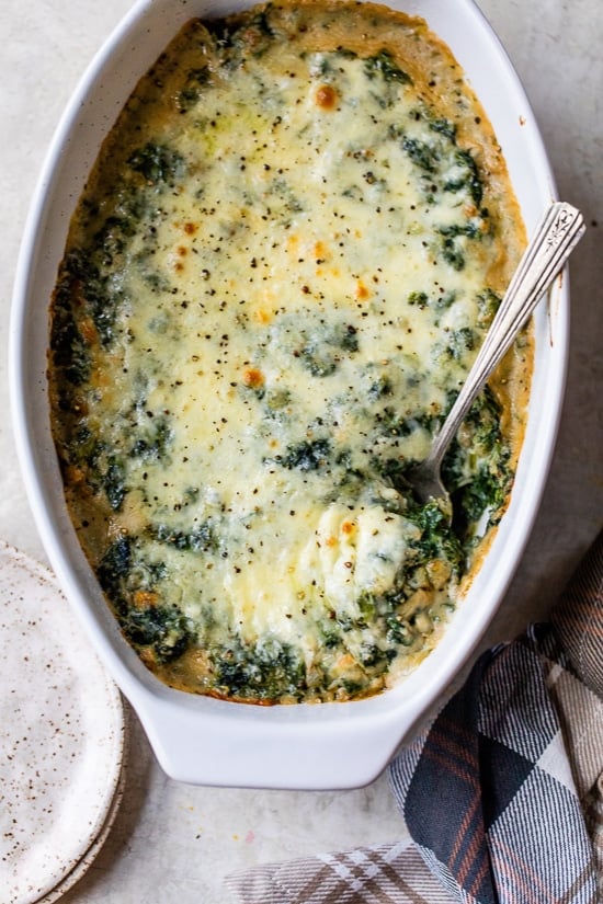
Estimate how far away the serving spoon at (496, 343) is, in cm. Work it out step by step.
Edge pixels: (573, 207), (420, 498)
Actual span across the view ≈ 13.4 cm
Apparent span = √((573 − 420)² + (498 − 207)²) = 329 px
Focal length ≈ 1740 px
Depth = focal length × actual span ÷ apparent span = 1740 × 13.4 ÷ 329 = 70.9 cm
